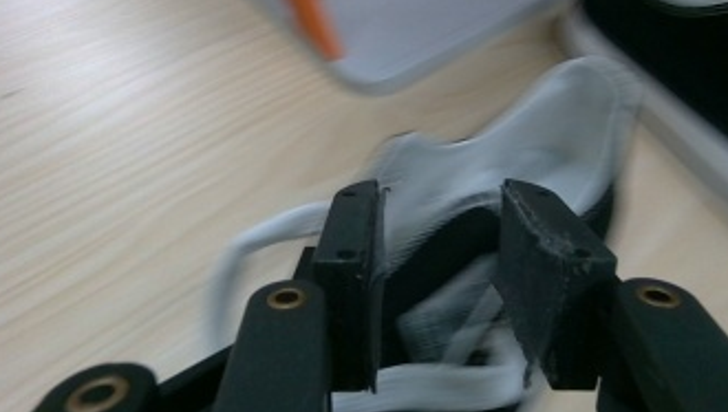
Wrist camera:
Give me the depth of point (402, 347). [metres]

Approx. 0.186 m.

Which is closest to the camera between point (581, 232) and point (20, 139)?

Point (581, 232).

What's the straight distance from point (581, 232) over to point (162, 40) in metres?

Approx. 0.294 m.

